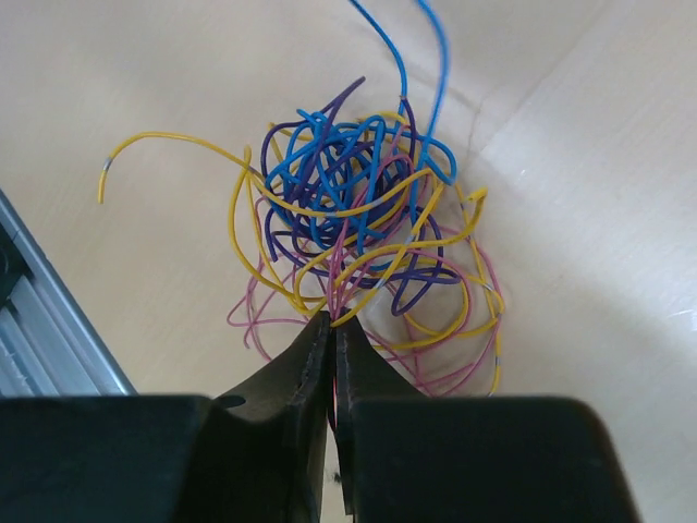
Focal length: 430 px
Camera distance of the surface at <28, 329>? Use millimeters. Somewhere near 270 millimeters.
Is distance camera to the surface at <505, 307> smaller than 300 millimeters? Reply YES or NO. YES
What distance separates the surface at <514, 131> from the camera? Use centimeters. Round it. It's about 16 centimeters away.
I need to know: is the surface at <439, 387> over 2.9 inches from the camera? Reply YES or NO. YES
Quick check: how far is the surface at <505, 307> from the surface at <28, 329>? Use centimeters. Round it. Somewhere around 29 centimeters.
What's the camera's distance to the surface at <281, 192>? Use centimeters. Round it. The depth is 19 centimeters.
